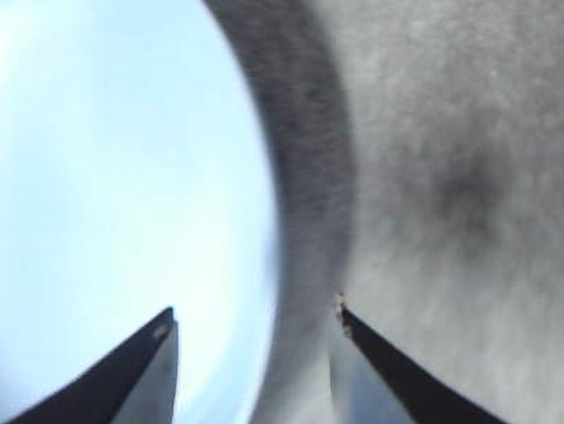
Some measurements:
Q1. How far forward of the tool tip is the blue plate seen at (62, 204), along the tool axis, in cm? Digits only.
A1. 10.8

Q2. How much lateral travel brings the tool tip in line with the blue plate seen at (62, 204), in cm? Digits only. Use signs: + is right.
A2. -7.0

